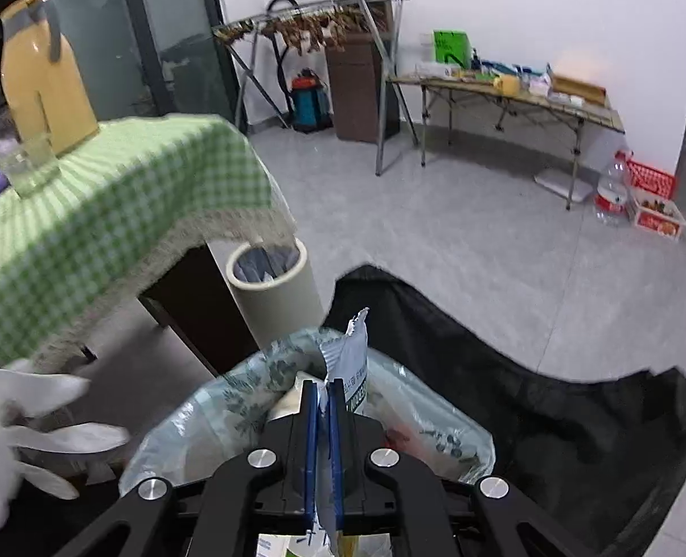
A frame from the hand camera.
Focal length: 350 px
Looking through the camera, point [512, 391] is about 33cm away.
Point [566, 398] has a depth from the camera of 27cm.
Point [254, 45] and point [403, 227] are 191cm apart.
